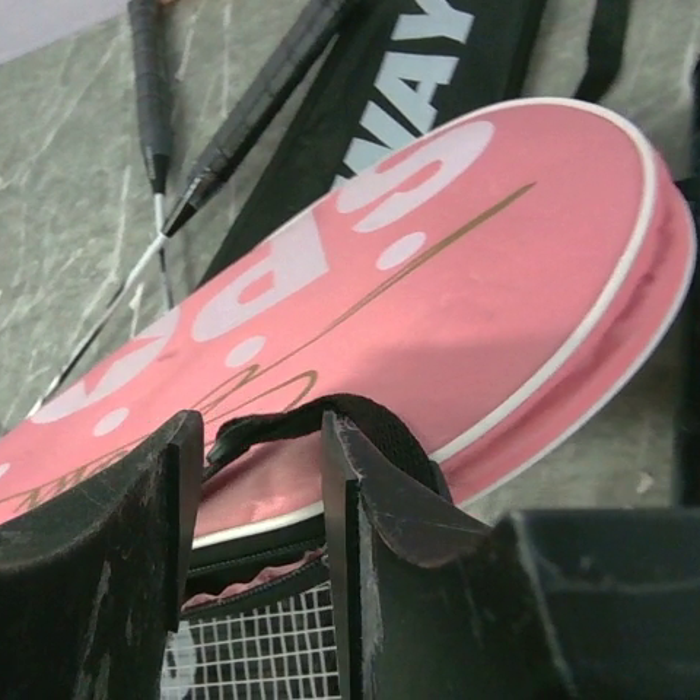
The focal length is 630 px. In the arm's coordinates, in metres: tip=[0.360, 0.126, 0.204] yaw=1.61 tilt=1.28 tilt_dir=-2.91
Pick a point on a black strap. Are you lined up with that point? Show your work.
Black strap: pixel (255, 429)
Where the gripper would land if it went straight down: (298, 439)
Gap right in the image ≈ -0.011 m
Gap up in the image ≈ 0.003 m
Image right, in the arm's axes = (cos(yaw), sin(yaw)) = (cos(1.61), sin(1.61)) = (-0.039, 0.999)
Image up, in the arm's axes = (-sin(yaw), cos(yaw)) = (-0.999, -0.039)
Move = gap right * image right + gap up * image up = -0.011 * (-0.039, 0.999) + 0.003 * (-0.999, -0.039) = (-0.003, -0.011) m
New position = tip + move = (0.360, 0.126) + (-0.003, -0.011) = (0.357, 0.115) m
Length of the move = sqrt((-0.003)^2 + (-0.011)^2) = 0.011 m
Lined up (within 0.02 m)? 0.011 < 0.02, so yes
